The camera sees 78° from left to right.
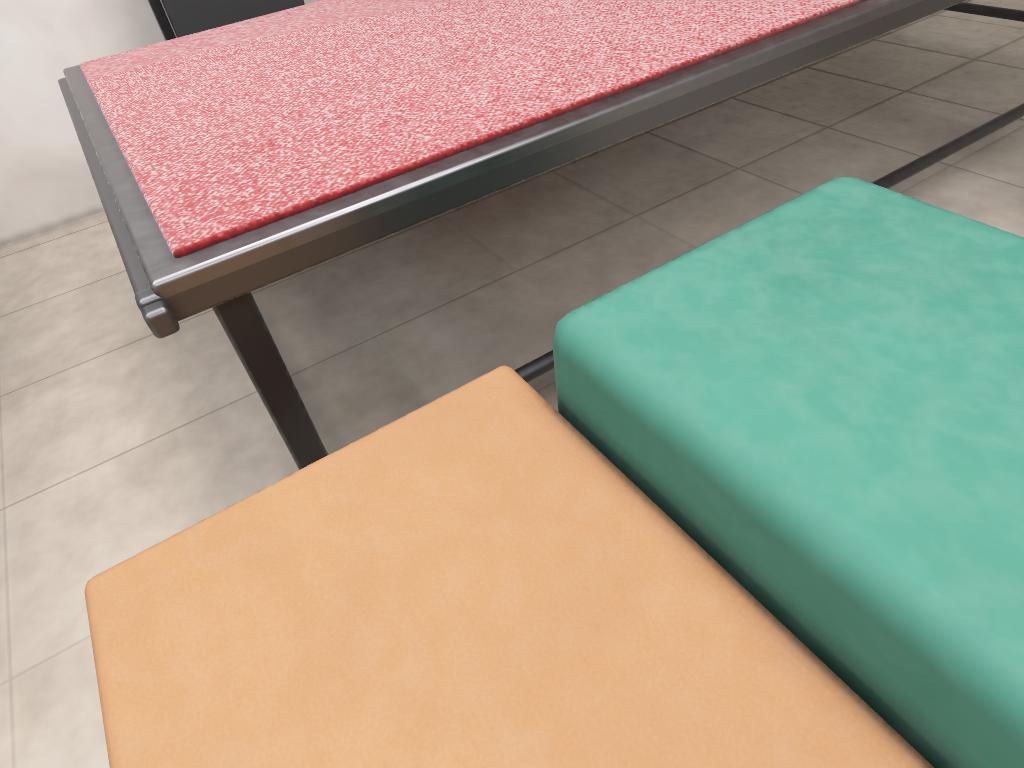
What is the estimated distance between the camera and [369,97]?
1.455m

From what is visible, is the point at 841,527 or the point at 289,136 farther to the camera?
the point at 289,136

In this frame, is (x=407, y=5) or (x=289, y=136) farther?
(x=407, y=5)

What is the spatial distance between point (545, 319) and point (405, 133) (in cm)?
104.2

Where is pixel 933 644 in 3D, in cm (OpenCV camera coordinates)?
(37.3, 23.0, 56.4)

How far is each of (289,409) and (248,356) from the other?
0.520 feet

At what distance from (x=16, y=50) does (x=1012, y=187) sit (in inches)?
165.38

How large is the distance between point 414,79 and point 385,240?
128.0 cm

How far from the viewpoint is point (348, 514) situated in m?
0.894

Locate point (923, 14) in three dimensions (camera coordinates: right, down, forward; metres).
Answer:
(1.086, -0.975, 1.683)

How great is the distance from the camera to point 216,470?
1.876 m

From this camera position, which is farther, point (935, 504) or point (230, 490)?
point (230, 490)

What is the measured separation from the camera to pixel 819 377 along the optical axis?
2.551 ft

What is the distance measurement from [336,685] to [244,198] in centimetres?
83.8

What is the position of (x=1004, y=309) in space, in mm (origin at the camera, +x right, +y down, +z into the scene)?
(640, -97, 828)

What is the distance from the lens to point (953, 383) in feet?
2.449

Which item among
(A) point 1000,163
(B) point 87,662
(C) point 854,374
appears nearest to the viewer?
(C) point 854,374

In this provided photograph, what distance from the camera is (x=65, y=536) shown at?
69.25 inches

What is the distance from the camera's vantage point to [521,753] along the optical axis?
0.650 meters

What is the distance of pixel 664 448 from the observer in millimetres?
799

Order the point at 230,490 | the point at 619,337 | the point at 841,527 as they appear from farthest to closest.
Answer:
the point at 230,490 > the point at 619,337 > the point at 841,527

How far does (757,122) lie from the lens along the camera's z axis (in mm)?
3191

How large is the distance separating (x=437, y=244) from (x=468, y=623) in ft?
6.964
